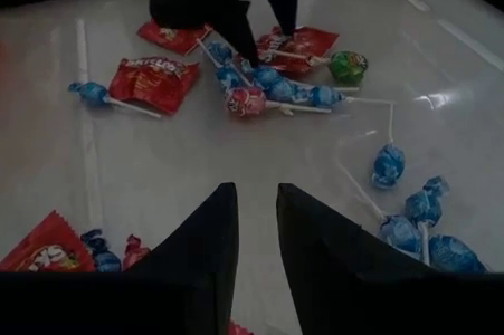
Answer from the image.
Q1. Is the blue-wrapped lollipop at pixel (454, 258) on the right-hand or left-hand side of the green sweet in this picture?
[A] right
[B] left
A1. A

Q2. Can you confirm whether the gripper is to the right of the red packet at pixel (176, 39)?
[A] Yes
[B] No
A2. A

Q3. In the direction the gripper is pointing, would moving 3.6 centimetres leave the fingertips short of the blue-wrapped lollipop?
[A] Yes
[B] No
A3. A

Q4. is the blue-wrapped lollipop down or up from the red packet in the frame
[A] down
[B] up
A4. A

Q5. In screen terms, is the green sweet up or down from the blue-wrapped lollipop?
[A] down
[B] up
A5. B

Q6. So to get the blue-wrapped lollipop to the green sweet, are we moving it closer to the camera or farther from the camera?
[A] closer
[B] farther
A6. B

Q7. Thinking about the blue-wrapped lollipop, would the red packet need to go farther away from the camera or closer to the camera to end up in the same spot?
[A] farther
[B] closer
A7. B

